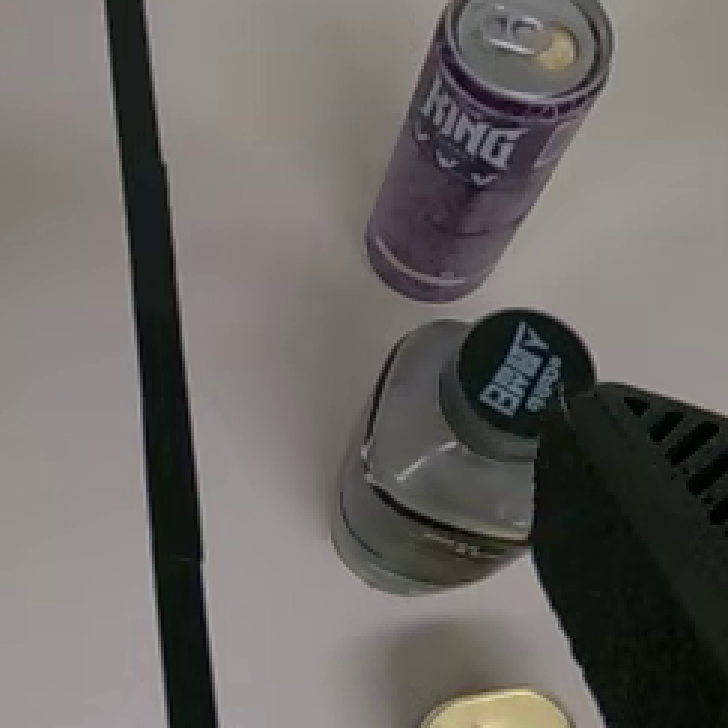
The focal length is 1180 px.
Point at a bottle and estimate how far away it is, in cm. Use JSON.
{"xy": [440, 466], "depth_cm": 33.9}
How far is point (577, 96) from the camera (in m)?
0.370
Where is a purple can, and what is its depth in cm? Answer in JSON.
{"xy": [511, 79], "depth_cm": 36.8}
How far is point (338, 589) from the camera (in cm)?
45.5
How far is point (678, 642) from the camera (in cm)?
8.0
